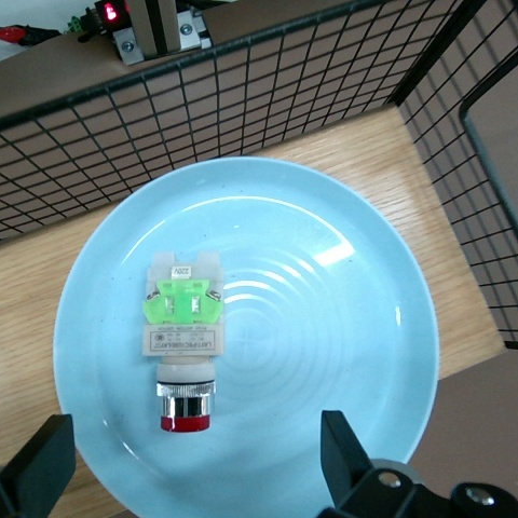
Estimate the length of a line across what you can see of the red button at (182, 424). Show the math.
True size ≈ 2.2 cm
Edge pixels: (161, 425), (209, 423)
Apparent size = √((209 - 161)² + (425 - 423)²) = 48 px
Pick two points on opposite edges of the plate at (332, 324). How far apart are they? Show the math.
True size ≈ 18.6 cm
Edge pixels: (54, 337), (437, 337)
Apparent size = 437 - 54 = 383 px
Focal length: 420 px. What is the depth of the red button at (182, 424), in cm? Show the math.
Depth = focal length · true size / apparent size = 420 · 2.2 / 48 = 19.3 cm
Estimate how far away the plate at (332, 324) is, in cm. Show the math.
Depth = focal length · true size / apparent size = 420 · 18.6 / 383 = 20.4 cm
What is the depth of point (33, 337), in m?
0.215
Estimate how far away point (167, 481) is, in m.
0.202
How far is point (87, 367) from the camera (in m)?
0.204
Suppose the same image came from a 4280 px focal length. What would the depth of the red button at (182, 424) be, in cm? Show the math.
Depth = focal length · true size / apparent size = 4280 · 2.2 / 48 = 196.2 cm
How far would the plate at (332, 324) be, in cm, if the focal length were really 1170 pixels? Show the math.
Depth = focal length · true size / apparent size = 1170 · 18.6 / 383 = 56.8 cm
